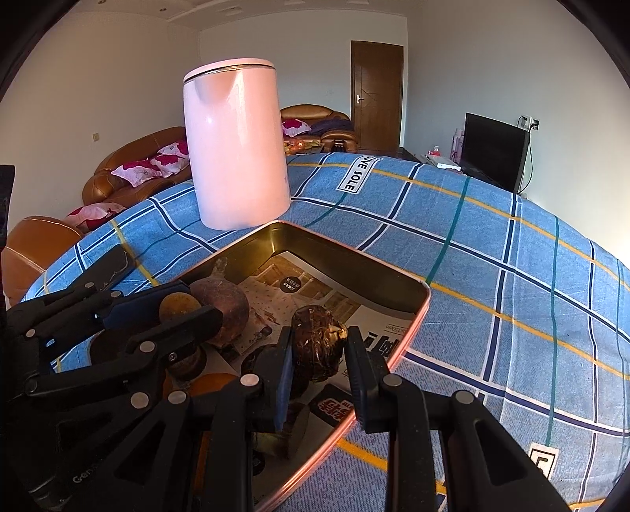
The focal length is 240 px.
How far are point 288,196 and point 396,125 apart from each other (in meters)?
4.355

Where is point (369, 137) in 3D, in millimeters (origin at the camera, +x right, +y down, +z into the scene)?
(921, -2374, 3769)

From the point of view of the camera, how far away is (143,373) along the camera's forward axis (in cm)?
6.7

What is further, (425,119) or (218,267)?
(425,119)

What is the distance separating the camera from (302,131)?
9.708 feet

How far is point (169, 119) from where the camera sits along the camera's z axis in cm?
255.4

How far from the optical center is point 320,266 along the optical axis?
0.711 ft

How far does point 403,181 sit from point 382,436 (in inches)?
12.08

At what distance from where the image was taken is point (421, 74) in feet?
7.838

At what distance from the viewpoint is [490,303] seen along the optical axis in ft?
0.614

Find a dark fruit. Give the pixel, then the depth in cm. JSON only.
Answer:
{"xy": [317, 342], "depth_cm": 10.1}

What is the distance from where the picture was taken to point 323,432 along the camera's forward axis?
11.7 centimetres

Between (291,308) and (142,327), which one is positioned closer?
(142,327)

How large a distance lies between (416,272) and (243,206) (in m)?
0.215

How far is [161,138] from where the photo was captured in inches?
85.69

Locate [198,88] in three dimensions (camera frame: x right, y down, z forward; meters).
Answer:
(-0.131, -0.200, 0.183)

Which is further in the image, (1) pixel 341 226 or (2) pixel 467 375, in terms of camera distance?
(1) pixel 341 226

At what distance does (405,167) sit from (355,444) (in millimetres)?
343
